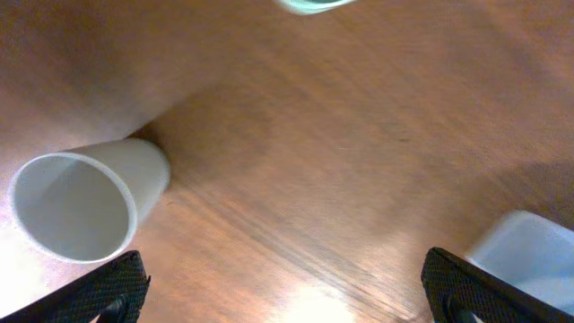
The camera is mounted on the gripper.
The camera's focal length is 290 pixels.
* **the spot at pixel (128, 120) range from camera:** 249 mm
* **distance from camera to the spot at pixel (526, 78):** 237 mm
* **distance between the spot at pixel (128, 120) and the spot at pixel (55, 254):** 115 mm
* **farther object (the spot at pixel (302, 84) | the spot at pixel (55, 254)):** The spot at pixel (302, 84)
